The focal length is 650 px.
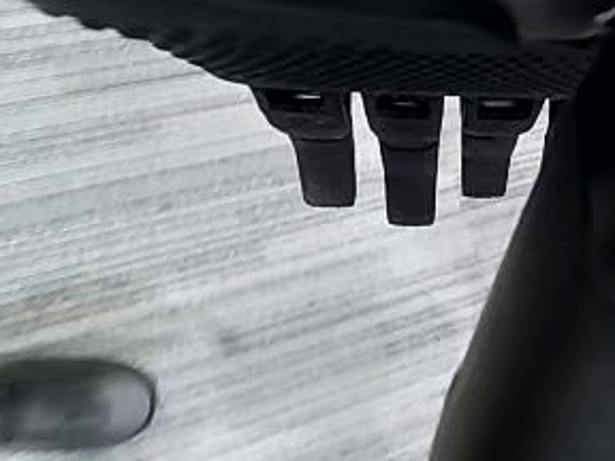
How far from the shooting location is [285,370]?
577 mm

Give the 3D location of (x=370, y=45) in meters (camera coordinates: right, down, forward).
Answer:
(0.007, -0.021, 0.075)

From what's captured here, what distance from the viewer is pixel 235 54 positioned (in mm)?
83

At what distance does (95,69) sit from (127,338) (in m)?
0.220

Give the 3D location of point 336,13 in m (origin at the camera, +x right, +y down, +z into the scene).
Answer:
(0.003, -0.021, 0.065)

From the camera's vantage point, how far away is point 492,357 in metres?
0.075

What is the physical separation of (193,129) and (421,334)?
0.263 metres

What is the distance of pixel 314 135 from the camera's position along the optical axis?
146 mm

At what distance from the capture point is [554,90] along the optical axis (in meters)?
0.078

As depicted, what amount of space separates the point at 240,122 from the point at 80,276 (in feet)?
0.569

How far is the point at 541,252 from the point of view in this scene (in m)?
0.066

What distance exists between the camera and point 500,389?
7.2 cm

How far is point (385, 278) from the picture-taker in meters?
0.584

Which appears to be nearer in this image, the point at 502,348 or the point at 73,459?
the point at 502,348

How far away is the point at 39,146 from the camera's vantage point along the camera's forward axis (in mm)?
589

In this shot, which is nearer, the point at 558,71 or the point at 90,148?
the point at 558,71

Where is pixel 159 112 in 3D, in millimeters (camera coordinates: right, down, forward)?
(-117, -99, 592)

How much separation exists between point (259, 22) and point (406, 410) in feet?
1.790

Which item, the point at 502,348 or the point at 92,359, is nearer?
the point at 502,348

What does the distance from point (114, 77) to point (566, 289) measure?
577mm

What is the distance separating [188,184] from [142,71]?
0.335 feet
